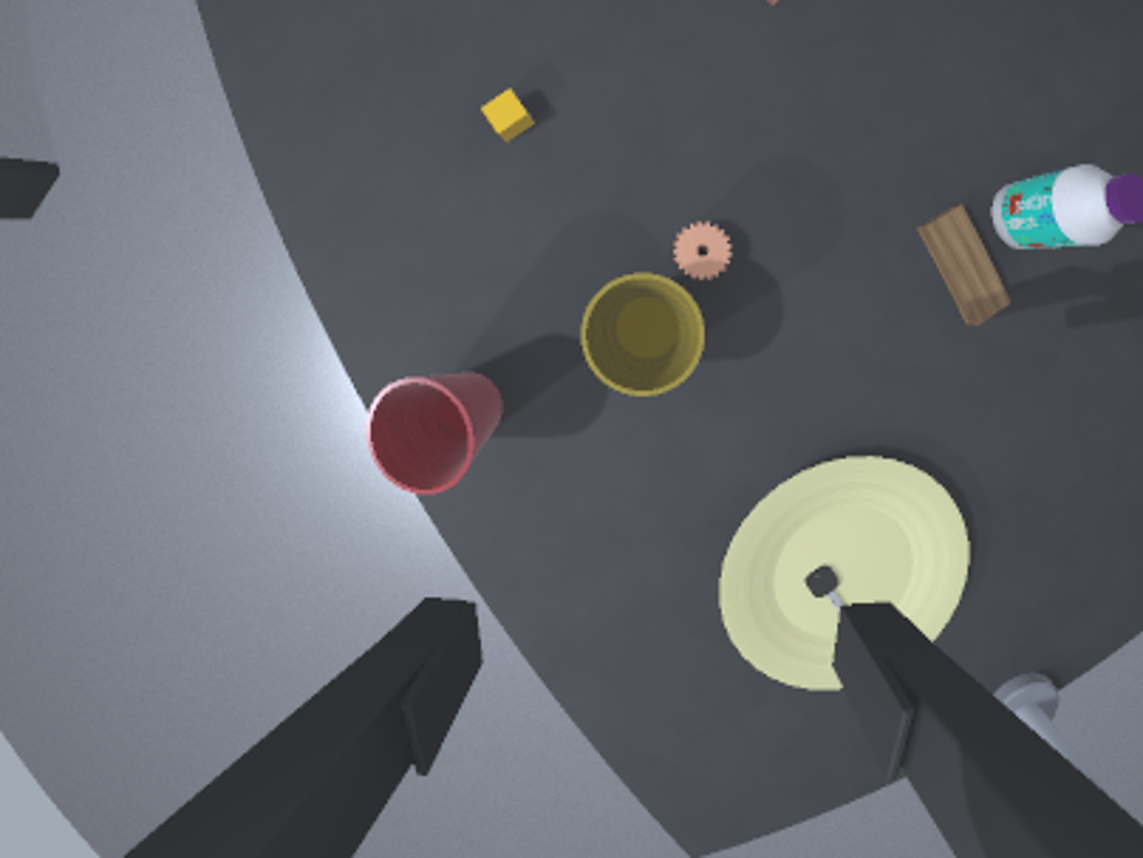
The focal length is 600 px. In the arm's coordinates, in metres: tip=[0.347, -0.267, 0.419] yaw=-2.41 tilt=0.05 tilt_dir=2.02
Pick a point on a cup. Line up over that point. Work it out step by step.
Cup: pixel (643, 335)
Spot straight below the gripper: (666, 378)
Error right in the picture ≈ -0.017 m
Error up in the picture ≈ 0.031 m
Picture right, in the arm's axes = (cos(yaw), sin(yaw)) = (cos(-2.41), sin(-2.41)) = (-0.744, -0.668)
Picture up, in the arm's axes = (-sin(yaw), cos(yaw)) = (0.668, -0.744)
Move = error right × picture right + error up × picture up = -0.017 × (-0.744, -0.668) + 0.031 × (0.668, -0.744) = (0.033, -0.012) m
New position = tip + move = (0.347, -0.267) + (0.033, -0.012) = (0.380, -0.279) m
Distance to move = √(0.033² + (-0.012)²) = 0.035 m
Lined up before the move (within 0.02 m)? 0.035 ≥ 0.02, so no
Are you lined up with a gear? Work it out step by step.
Gear: pixel (714, 250)
Spot straight below the gripper: (666, 378)
Error right in the picture ≈ 0.031 m
Error up in the picture ≈ 0.090 m
Picture right, in the arm's axes = (cos(yaw), sin(yaw)) = (cos(-2.41), sin(-2.41)) = (-0.744, -0.668)
Picture up, in the arm's axes = (-sin(yaw), cos(yaw)) = (0.668, -0.744)
Move = error right × picture right + error up × picture up = 0.031 × (-0.744, -0.668) + 0.090 × (0.668, -0.744) = (0.037, -0.088) m
New position = tip + move = (0.347, -0.267) + (0.037, -0.088) = (0.384, -0.355) m
Distance to move = √(0.037² + (-0.088)²) = 0.095 m
Lined up (within 0.02 m)? 0.095 ≥ 0.02, so no
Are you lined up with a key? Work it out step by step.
Key: pixel (824, 584)
Spot straight below the gripper: (666, 378)
Error right in the picture ≈ 0.128 m
Error up in the picture ≈ -0.161 m
Picture right, in the arm's axes = (cos(yaw), sin(yaw)) = (cos(-2.41), sin(-2.41)) = (-0.744, -0.668)
Picture up, in the arm's axes = (-sin(yaw), cos(yaw)) = (0.668, -0.744)
Move = error right × picture right + error up × picture up = 0.128 × (-0.744, -0.668) + (-0.161) × (0.668, -0.744) = (-0.203, 0.034) m
New position = tip + move = (0.347, -0.267) + (-0.203, 0.034) = (0.144, -0.233) m
Distance to move = √((-0.203)² + 0.034²) = 0.206 m
Lined up (within 0.02 m)? 0.206 ≥ 0.02, so no
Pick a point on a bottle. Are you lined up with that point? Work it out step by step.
Bottle: pixel (1068, 208)
Spot straight below the gripper: (666, 378)
Error right in the picture ≈ 0.254 m
Error up in the picture ≈ 0.131 m
Picture right, in the arm's axes = (cos(yaw), sin(yaw)) = (cos(-2.41), sin(-2.41)) = (-0.744, -0.668)
Picture up, in the arm's axes = (-sin(yaw), cos(yaw)) = (0.668, -0.744)
Move = error right × picture right + error up × picture up = 0.254 × (-0.744, -0.668) + 0.131 × (0.668, -0.744) = (-0.101, -0.267) m
New position = tip + move = (0.347, -0.267) + (-0.101, -0.267) = (0.246, -0.534) m
Distance to move = √((-0.101)² + (-0.267)²) = 0.285 m
Lined up (within 0.02 m)? 0.285 ≥ 0.02, so no
